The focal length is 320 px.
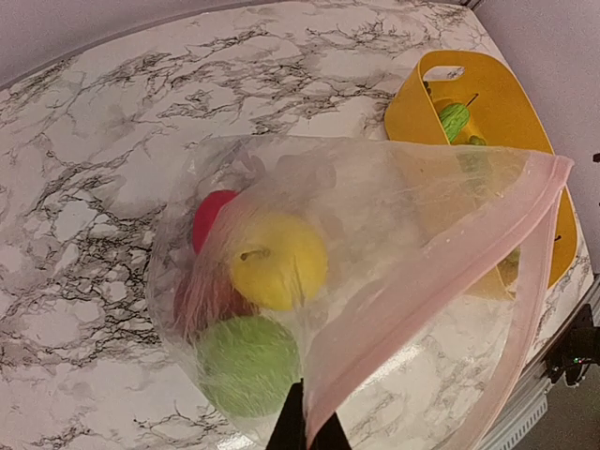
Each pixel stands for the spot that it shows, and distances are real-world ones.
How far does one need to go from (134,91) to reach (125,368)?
32.8 centimetres

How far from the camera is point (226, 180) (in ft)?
1.051

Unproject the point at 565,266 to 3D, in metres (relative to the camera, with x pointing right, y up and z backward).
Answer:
(0.343, -0.046, -0.319)

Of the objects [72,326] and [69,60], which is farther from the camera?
[69,60]

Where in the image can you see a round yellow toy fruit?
(277, 262)

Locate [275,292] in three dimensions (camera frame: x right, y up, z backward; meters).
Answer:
(-0.020, -0.040, -0.207)

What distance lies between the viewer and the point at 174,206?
0.320 m

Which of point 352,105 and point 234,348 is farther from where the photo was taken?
point 352,105

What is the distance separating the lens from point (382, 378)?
1.142ft

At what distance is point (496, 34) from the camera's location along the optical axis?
1.815 ft

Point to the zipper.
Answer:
[440, 271]

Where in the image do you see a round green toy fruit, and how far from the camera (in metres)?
[247, 364], 0.187 metres

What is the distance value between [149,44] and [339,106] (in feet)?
0.918

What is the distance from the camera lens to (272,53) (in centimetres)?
38.8

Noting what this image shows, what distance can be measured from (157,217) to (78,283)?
0.119 metres

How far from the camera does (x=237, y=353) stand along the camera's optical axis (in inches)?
7.47

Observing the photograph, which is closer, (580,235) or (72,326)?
(72,326)

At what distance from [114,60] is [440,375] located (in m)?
0.609

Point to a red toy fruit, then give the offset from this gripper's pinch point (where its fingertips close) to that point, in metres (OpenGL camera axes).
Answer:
(211, 217), offset (-0.083, 0.065, -0.173)

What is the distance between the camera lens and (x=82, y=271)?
11.23 inches

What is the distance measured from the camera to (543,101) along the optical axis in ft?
1.725
